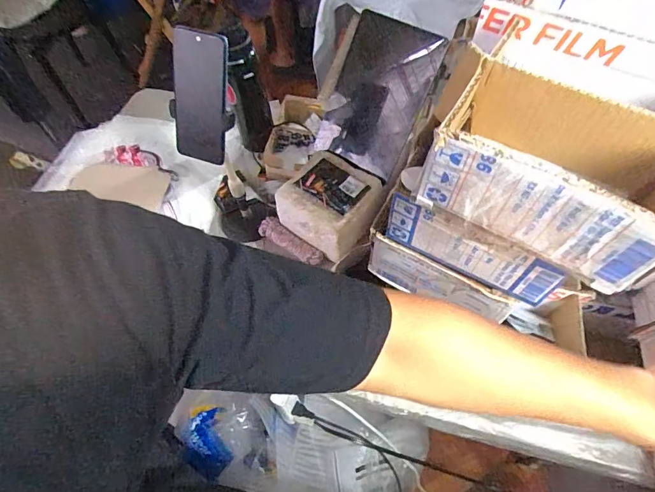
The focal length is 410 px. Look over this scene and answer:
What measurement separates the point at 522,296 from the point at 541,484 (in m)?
1.122

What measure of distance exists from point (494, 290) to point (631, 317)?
31.1 cm

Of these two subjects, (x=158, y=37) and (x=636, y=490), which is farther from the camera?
(x=158, y=37)

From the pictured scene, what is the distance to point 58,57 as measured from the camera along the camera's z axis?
2.275 metres

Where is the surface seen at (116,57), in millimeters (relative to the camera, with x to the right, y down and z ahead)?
(-1221, -1091, 2359)

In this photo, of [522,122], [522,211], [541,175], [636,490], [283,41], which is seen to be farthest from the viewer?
[283,41]

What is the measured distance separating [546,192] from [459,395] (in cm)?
17.0

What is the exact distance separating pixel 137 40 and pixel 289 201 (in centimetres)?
209.8

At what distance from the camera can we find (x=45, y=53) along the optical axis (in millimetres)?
2228

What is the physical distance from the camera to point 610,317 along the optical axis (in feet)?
1.837

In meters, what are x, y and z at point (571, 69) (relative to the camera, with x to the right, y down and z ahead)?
(0.200, -0.145, 0.334)

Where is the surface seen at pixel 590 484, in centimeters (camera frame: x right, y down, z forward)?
(72.2, 65.4, 111.5)

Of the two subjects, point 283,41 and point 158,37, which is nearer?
point 158,37

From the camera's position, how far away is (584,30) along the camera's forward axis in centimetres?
30.4

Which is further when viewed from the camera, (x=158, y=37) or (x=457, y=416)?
(x=158, y=37)

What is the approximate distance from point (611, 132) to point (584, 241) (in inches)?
3.27

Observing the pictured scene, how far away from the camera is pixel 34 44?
2.197 metres

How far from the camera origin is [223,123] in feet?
1.846

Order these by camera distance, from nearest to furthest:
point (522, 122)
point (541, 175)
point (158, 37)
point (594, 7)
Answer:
point (541, 175) < point (522, 122) < point (594, 7) < point (158, 37)

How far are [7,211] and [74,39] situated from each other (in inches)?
83.10

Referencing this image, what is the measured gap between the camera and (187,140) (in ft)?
1.920

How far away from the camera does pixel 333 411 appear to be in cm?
77.6

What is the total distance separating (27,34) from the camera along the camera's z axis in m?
2.138
